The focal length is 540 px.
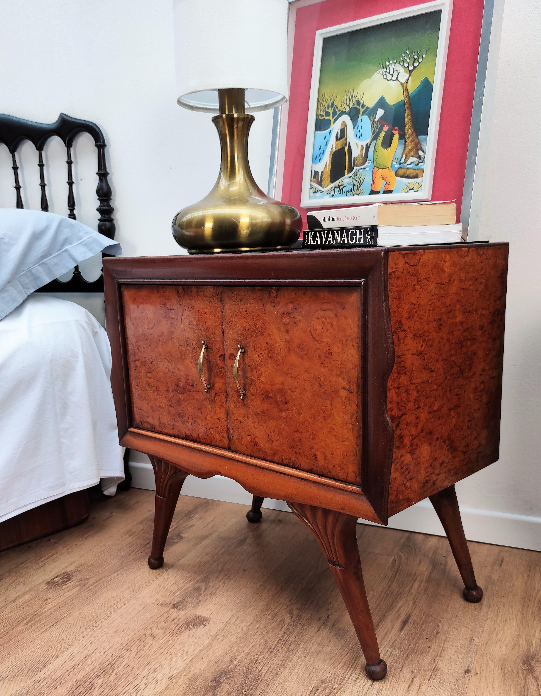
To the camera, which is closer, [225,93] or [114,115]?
[225,93]

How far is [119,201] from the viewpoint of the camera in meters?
1.65

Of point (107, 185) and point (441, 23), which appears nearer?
point (441, 23)

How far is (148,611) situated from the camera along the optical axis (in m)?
1.09

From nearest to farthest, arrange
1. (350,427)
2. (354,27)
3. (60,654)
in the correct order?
(350,427), (60,654), (354,27)

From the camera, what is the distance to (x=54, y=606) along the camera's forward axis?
112cm

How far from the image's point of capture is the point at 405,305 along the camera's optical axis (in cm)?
77

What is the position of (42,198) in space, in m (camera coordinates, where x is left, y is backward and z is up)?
(0.72, -1.72, 0.47)

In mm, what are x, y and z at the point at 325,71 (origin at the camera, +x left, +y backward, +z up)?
(-121, -1197, 609)

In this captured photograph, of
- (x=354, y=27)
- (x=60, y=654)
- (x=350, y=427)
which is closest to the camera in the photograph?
(x=350, y=427)

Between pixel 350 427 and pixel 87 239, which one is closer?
pixel 350 427

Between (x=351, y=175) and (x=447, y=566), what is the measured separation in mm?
879

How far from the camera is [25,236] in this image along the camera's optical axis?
1389 millimetres

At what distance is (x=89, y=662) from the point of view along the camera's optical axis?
0.95m

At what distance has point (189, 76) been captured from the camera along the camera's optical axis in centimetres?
102

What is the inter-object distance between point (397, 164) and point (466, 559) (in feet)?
2.63

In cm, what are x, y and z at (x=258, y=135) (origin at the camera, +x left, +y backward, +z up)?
(3, -141, 55)

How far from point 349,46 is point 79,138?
0.92 m

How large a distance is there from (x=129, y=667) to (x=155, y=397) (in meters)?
0.48

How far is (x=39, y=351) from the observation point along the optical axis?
4.27 ft

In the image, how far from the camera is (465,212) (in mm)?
1045

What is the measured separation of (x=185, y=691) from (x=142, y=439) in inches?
18.5

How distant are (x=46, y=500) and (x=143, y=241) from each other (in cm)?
78
